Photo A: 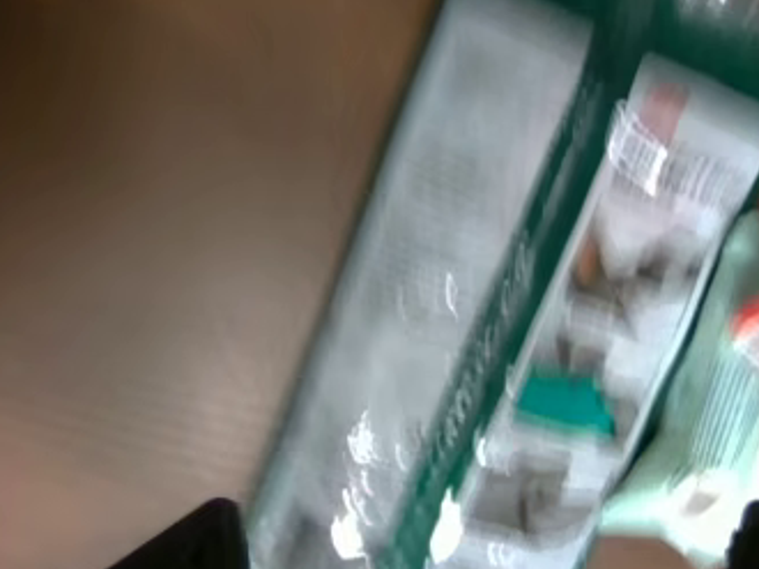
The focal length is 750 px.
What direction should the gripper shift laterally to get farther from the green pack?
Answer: left
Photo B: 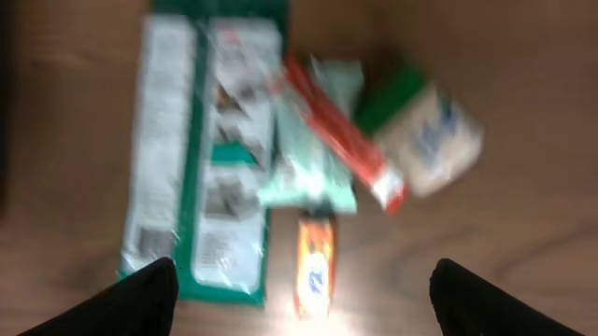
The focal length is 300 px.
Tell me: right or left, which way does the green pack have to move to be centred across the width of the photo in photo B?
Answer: right
